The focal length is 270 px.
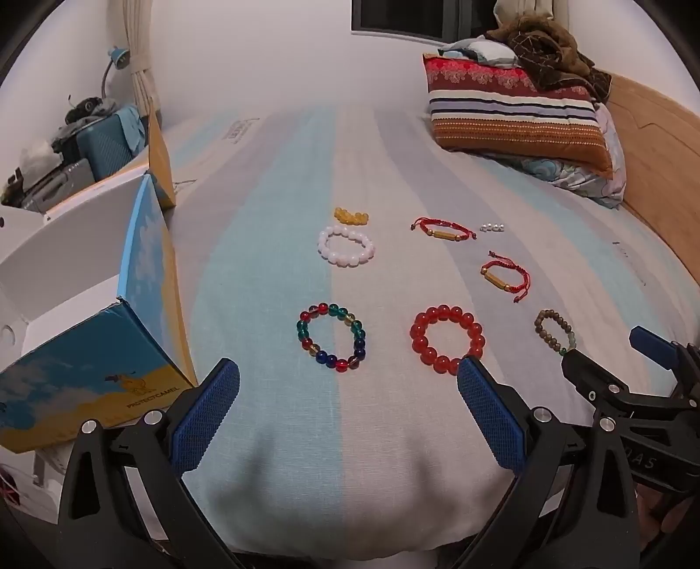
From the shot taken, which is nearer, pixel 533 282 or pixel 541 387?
pixel 541 387

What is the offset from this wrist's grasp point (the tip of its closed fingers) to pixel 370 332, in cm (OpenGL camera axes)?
(2.0, -0.6, -10.8)

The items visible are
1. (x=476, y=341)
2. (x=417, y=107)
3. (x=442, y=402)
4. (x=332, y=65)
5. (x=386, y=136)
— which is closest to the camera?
(x=442, y=402)

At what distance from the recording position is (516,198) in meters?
0.51

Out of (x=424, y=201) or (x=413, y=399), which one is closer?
(x=413, y=399)

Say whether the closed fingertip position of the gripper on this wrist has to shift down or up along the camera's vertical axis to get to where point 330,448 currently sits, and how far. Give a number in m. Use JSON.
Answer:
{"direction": "down", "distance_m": 0.080}

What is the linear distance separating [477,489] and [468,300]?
7.43 inches

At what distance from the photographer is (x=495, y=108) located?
62.7cm

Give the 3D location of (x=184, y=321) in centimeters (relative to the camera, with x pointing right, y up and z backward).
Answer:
(-16.7, -3.5, -23.7)

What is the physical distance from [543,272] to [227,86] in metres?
1.35

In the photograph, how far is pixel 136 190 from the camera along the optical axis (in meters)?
0.23

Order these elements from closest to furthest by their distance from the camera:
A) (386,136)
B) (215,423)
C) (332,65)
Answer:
1. (215,423)
2. (386,136)
3. (332,65)

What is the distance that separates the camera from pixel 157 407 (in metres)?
0.16

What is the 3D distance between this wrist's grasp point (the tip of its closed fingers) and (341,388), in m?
0.08

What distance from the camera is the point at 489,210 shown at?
43.2 centimetres

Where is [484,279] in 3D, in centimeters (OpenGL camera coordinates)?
(16.3, 1.0, -29.4)

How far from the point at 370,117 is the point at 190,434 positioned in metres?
1.14

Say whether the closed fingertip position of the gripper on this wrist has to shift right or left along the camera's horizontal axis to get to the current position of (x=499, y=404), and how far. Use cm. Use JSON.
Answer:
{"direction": "right", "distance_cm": 5.0}

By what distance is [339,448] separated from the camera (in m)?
0.17

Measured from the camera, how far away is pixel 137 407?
0.491ft

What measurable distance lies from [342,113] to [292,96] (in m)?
0.26

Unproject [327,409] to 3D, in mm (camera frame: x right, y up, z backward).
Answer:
(-16, -92, -189)

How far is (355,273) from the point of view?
289 mm

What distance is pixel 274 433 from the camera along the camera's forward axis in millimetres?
172

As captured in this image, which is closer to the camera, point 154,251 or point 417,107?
point 154,251

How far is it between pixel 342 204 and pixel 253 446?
354 mm

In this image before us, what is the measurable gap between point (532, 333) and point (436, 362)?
126 mm
